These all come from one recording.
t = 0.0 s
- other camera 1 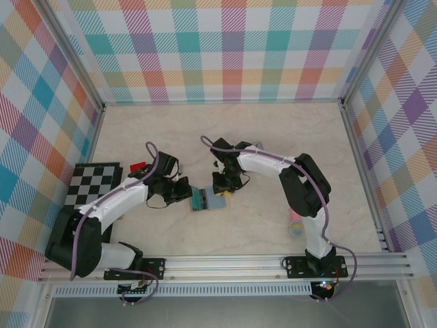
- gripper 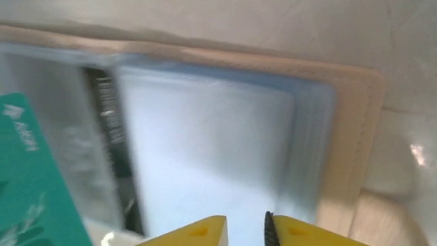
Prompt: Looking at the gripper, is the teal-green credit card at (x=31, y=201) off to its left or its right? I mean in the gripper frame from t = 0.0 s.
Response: left

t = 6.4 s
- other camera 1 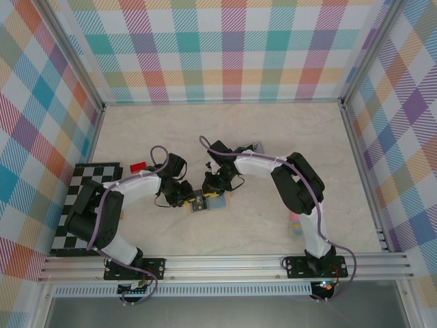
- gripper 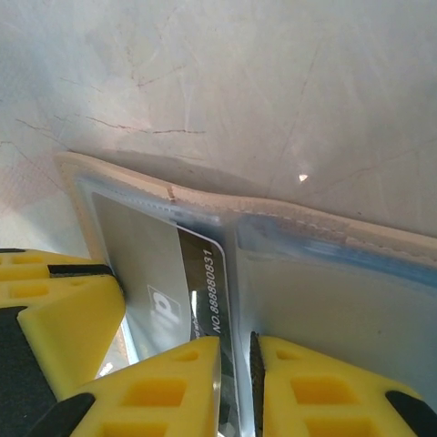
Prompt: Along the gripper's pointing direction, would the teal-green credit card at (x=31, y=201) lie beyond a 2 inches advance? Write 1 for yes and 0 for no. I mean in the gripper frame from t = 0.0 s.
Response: 0

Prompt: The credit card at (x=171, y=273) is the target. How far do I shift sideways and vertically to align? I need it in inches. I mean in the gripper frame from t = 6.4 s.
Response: 0.7 left, 0.6 up

